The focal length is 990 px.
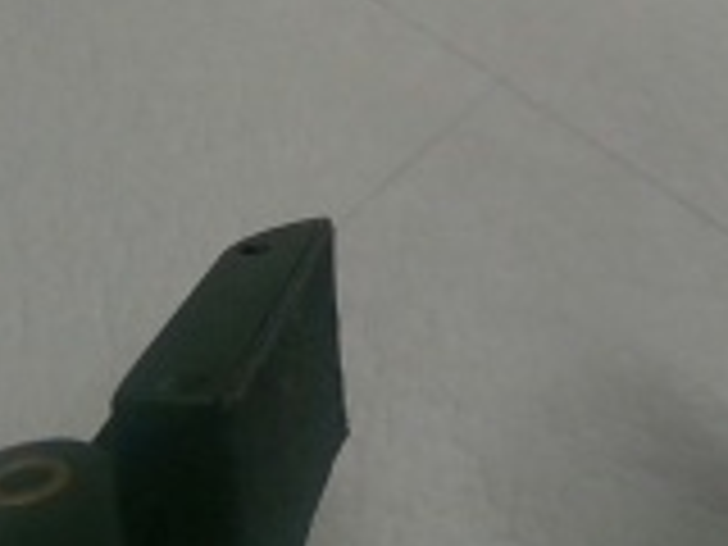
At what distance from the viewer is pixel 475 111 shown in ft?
0.52

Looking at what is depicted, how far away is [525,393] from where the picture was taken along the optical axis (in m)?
0.14

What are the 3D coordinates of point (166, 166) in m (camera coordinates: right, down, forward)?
(-0.030, -0.017, 0.161)

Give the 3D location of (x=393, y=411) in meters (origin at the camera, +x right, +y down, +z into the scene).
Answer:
(0.004, 0.019, 0.136)

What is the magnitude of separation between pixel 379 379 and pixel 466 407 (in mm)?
13

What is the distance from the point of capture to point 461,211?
0.15m

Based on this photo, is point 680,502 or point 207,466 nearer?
point 207,466

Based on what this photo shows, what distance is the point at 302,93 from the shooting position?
0.542 ft

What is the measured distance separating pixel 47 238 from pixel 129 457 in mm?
93

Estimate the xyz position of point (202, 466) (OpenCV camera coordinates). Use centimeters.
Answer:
(-1.1, 1.3, 7.1)

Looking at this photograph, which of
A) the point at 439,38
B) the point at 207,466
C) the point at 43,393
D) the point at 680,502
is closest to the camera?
the point at 207,466

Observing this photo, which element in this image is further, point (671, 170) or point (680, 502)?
point (671, 170)

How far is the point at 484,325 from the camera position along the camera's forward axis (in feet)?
0.46

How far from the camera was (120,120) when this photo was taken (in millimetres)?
167

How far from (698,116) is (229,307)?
3.91 inches

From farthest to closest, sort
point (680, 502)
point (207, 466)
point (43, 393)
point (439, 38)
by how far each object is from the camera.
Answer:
1. point (439, 38)
2. point (43, 393)
3. point (680, 502)
4. point (207, 466)

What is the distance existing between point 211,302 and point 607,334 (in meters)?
0.07

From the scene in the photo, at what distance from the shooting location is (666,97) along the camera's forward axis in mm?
155

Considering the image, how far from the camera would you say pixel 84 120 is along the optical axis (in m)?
0.17

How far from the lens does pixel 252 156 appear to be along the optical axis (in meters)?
0.16

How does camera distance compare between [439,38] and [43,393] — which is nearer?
[43,393]
